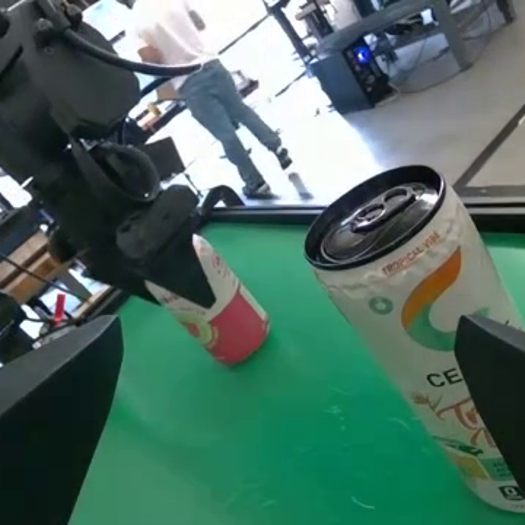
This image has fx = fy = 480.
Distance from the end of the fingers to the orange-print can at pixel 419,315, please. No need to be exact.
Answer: ~72 millimetres
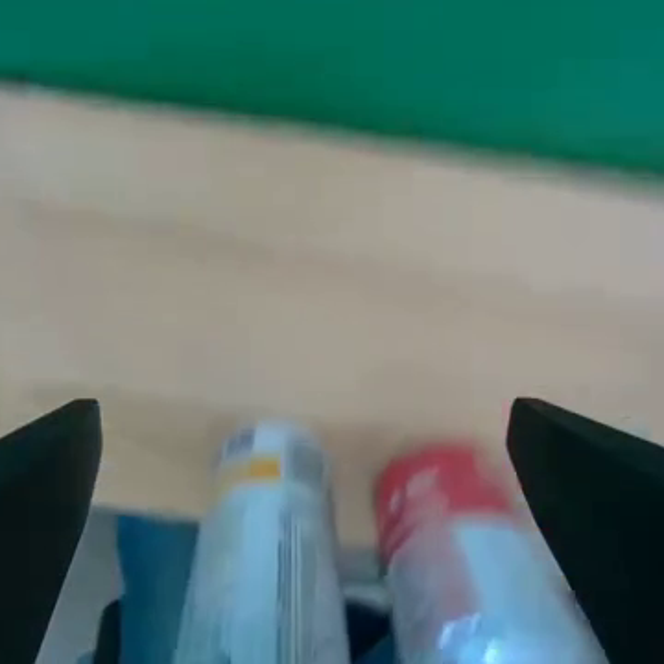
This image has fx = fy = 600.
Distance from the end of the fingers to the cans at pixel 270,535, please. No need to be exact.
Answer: ~116 millimetres
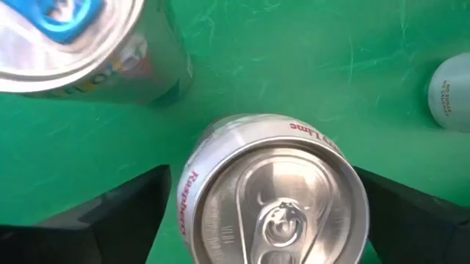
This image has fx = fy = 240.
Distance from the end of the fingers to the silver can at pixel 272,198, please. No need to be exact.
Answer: ~32 millimetres
